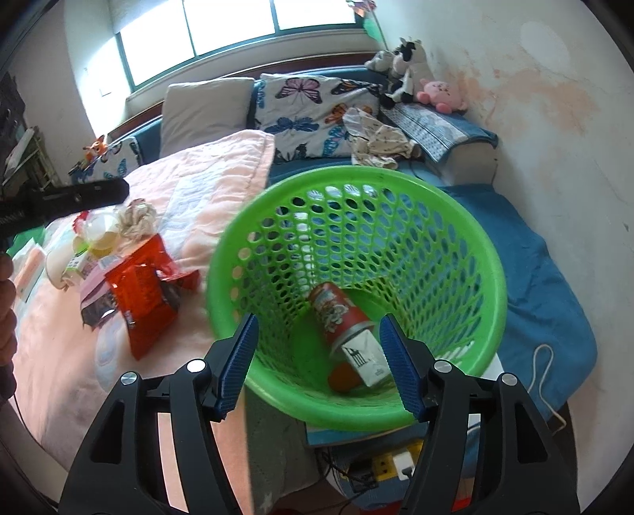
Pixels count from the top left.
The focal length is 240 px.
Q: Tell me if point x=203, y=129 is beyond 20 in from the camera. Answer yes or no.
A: yes
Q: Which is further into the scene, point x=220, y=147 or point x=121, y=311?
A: Point x=220, y=147, I'd say.
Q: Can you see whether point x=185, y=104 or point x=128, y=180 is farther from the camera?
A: I think point x=185, y=104.
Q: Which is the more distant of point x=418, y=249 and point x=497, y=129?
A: Point x=497, y=129, it's more distant.
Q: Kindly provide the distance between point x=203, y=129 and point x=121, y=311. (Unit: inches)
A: I'd say 43.2 in.
